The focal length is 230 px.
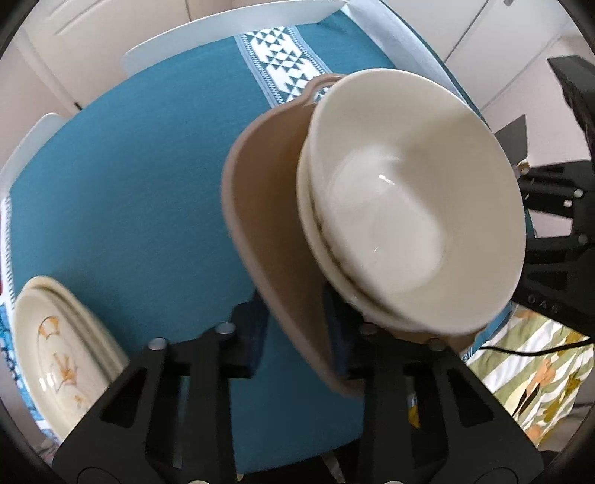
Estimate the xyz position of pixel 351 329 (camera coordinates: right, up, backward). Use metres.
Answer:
(0.021, -0.036, -0.080)

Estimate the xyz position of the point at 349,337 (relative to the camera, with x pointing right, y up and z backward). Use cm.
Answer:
(1.9, -3.7, -7.6)

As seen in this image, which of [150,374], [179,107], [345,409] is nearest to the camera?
[150,374]

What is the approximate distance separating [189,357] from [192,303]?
0.276ft

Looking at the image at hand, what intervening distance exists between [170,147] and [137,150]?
0.124 feet

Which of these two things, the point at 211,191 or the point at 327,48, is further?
the point at 327,48

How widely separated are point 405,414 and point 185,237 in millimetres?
163

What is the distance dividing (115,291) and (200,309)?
0.263 ft

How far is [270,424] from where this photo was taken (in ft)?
0.420

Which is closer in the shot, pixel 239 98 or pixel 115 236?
pixel 115 236

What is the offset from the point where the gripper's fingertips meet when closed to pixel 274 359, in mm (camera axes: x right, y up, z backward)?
(-16, -51, -11)

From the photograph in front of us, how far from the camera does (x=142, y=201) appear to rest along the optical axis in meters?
0.152

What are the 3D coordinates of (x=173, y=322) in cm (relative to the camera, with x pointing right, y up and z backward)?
(-8.9, -6.2, -13.7)

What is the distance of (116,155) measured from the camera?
0.156 meters

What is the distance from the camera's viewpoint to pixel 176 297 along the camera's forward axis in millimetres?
141

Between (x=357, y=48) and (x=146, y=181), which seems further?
(x=357, y=48)

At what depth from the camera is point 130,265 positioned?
0.140 m

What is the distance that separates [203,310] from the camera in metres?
0.142

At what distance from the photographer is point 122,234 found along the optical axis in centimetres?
14.4

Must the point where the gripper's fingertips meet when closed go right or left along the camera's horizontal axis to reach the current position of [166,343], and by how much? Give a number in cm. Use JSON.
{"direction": "left", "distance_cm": 5.0}

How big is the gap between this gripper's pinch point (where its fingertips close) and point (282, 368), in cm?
6.0

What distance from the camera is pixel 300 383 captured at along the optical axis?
0.456 ft

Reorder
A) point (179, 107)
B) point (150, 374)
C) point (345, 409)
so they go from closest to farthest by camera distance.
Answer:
point (150, 374) → point (345, 409) → point (179, 107)

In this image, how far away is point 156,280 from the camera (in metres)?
0.141

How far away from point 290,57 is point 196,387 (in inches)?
11.13

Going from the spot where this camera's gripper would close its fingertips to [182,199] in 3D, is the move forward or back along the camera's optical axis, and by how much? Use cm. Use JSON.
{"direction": "forward", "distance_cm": 2.6}

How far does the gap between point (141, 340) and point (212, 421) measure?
0.433 feet
